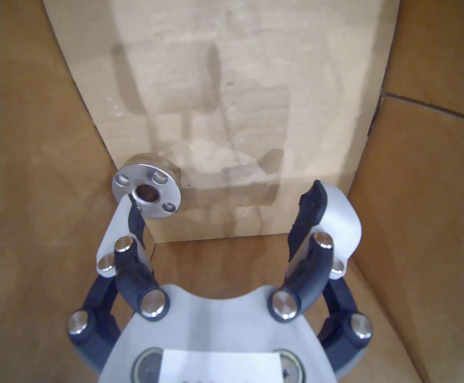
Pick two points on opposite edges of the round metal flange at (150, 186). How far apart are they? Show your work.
Real span: about 5.2 cm
Edge pixels: (121, 168), (179, 205)
Apparent span = sqrt((179 - 121)^2 + (205 - 168)^2) = 69 px
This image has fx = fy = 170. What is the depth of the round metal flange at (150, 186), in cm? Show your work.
Depth = focal length * real span / apparent span = 170 * 5.2 / 69 = 12.8 cm
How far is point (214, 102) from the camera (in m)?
0.122
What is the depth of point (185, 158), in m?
0.146
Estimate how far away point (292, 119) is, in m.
0.129
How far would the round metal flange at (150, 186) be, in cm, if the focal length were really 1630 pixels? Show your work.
Depth = focal length * real span / apparent span = 1630 * 5.2 / 69 = 122.8 cm
